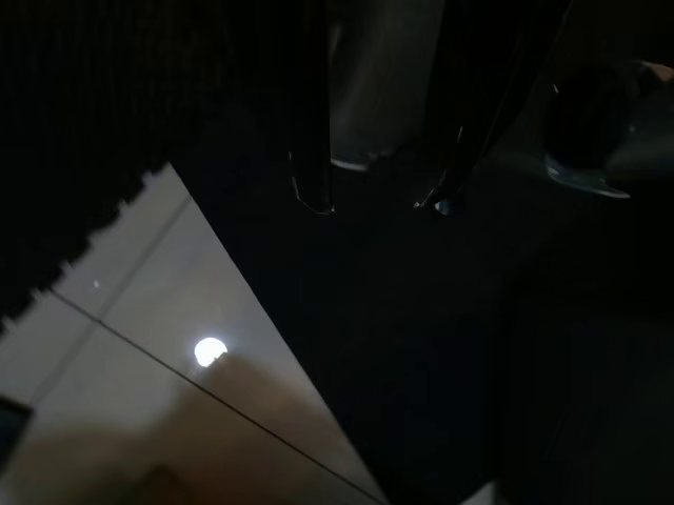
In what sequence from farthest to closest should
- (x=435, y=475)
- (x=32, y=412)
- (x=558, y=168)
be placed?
(x=435, y=475)
(x=32, y=412)
(x=558, y=168)

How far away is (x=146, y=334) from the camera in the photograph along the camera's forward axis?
61.9cm

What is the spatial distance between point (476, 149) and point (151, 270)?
0.611 meters

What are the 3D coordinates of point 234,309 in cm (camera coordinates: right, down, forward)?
(-15.4, 7.6, 63.6)

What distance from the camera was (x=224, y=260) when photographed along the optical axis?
0.626m

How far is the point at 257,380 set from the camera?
653 mm

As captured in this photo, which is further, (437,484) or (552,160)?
(437,484)

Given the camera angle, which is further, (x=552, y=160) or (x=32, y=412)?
(x=32, y=412)

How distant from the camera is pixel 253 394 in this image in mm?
655

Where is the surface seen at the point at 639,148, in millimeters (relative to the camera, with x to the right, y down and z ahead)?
(204, -75, 276)

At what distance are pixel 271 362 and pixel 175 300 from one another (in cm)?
17.4

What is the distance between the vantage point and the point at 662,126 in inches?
10.15

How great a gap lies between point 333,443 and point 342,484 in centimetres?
7.9

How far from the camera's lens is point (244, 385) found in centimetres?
65.1

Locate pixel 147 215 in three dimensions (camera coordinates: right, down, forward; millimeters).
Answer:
(-272, -65, 603)

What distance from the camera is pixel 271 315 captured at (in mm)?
646

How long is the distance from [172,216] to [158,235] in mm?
34

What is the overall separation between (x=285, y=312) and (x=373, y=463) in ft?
1.009

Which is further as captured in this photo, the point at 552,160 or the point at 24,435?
the point at 24,435

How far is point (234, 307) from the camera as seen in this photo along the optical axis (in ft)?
2.084

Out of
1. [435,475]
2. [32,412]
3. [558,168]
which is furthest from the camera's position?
[435,475]

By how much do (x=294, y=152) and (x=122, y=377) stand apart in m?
0.650

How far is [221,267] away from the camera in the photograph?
2.057ft
